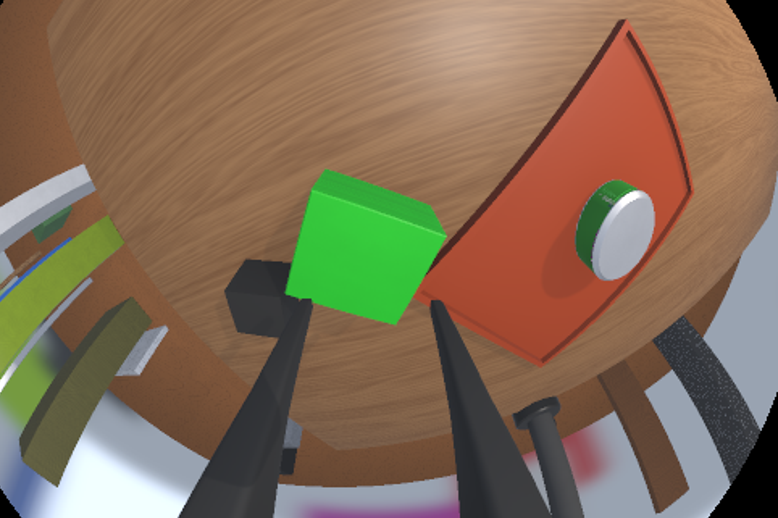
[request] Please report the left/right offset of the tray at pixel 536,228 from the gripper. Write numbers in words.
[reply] right: thirteen centimetres
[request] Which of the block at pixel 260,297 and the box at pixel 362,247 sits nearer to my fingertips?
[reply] the box
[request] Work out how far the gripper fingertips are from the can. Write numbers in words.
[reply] nineteen centimetres
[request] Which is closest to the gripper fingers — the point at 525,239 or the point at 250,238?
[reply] the point at 250,238
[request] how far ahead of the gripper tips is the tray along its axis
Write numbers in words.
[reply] eight centimetres
